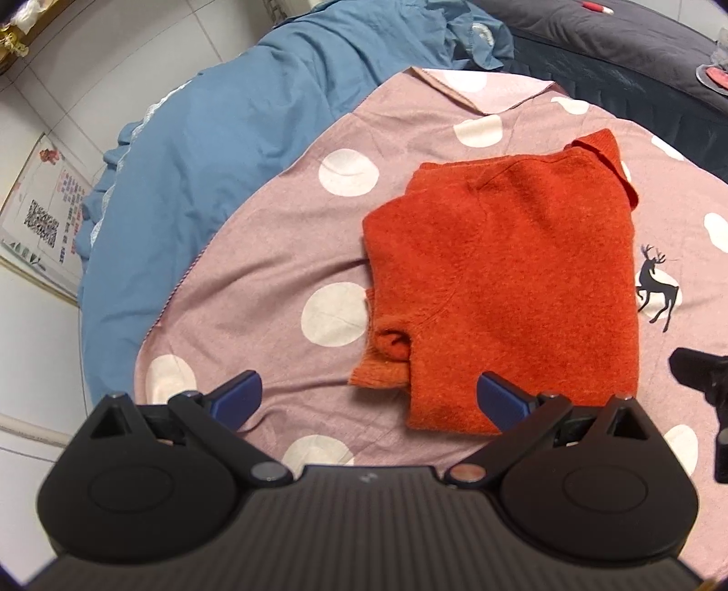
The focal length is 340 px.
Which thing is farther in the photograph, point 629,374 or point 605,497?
point 629,374

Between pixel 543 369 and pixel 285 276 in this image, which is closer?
pixel 543 369

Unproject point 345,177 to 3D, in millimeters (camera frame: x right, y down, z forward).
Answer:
(-26, -135, 366)

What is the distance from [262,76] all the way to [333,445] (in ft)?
1.498

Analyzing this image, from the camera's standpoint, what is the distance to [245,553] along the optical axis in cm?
3.8

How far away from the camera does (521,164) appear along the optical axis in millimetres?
287

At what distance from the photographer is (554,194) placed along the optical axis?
270mm

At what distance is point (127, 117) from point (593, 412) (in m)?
1.353

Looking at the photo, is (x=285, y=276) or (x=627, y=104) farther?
(x=627, y=104)

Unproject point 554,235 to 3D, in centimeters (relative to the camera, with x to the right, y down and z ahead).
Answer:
(16.4, -5.3, 26.0)

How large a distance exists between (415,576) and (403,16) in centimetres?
64.4

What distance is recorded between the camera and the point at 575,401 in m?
0.200

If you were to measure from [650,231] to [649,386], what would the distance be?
18.9cm

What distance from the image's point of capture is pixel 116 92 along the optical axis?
73.4 centimetres

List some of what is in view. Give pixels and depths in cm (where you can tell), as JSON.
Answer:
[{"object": "small orange knitted sweater", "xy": [501, 282], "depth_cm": 25.2}, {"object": "pink polka-dot sheet", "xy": [273, 255], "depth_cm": 32.3}, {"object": "blue duvet", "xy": [191, 150], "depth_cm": 31.4}, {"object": "poster", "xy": [41, 218]}]

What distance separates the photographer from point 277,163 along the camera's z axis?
34.8cm

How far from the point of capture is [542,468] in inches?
2.25

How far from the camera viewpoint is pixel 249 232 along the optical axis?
32.0 cm
